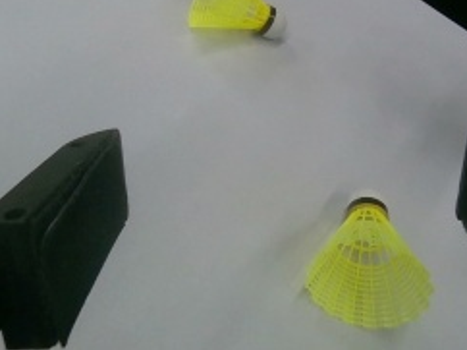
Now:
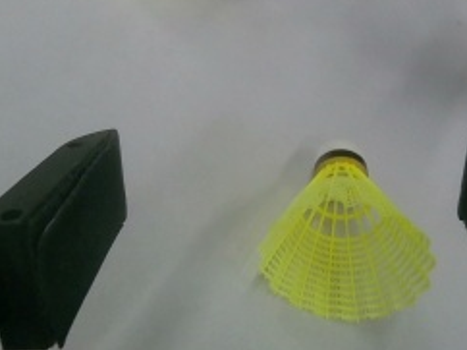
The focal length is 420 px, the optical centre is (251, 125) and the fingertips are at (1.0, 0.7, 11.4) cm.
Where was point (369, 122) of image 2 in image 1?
[392, 173]
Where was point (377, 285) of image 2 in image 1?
[390, 303]
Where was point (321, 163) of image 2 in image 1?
[353, 206]
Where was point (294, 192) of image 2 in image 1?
[331, 226]
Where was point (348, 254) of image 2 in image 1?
[370, 278]
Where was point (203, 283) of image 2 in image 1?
[262, 292]
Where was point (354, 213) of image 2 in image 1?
[376, 248]
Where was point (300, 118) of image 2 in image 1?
[337, 168]
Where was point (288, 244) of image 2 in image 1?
[326, 267]
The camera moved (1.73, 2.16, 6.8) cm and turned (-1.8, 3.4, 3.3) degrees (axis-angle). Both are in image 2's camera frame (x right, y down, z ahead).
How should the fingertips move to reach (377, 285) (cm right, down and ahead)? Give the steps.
Same point in image 1: (390, 303)
Lens distortion: small
With the camera's turn undone = (390, 303) rotated by (1.8, -3.4, -3.3) degrees = (371, 277)
Disparity in y = 277 - 285 = -8 px, too small to triangulate
Depth by eye: about 18.2 cm
Right of the camera = (x - centre x) * depth / focal length = (377 - 251) * 18.2 / 420 = 5.5 cm
Down from the camera = (y - centre y) * depth / focal length = (285 - 125) * 18.2 / 420 = 6.9 cm
From the fingertips = (right, down, depth) - fingertips = (5.5, 6.9, 18.2) - (1.0, 0.7, 11.4) = (4.5, 6.2, 6.8) cm
If I closed now, would that point be between the fingertips? no
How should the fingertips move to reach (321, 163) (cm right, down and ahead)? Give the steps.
Same point in image 1: (353, 206)
Lens distortion: small
With the camera's turn undone = (353, 206) rotated by (1.8, -3.4, -3.3) degrees = (331, 186)
Disparity in y = 186 - 163 = 23 px
Pixels from centre = 186 - 125 = 61 px
Depth = (focal length * move down - pixels from centre * move ahead) / disparity = (420 * 2.16 - 61 * 6.8) / 23 = (907.2 - 414.8) / 23 = 492.4 / 23 = 21.4 cm
Right of the camera = (x - centre x) * depth / focal length = (321 - 251) * 21.4 / 420 = 3.6 cm
Down from the camera = (y - centre y) * depth / focal length = (163 - 125) * 21.4 / 420 = 1.9 cm
From the fingertips = (right, down, depth) - fingertips = (3.6, 1.9, 21.4) - (1.0, 0.7, 11.4) = (2.6, 1.2, 10.0) cm
If I closed now, would that point be between the fingertips? no
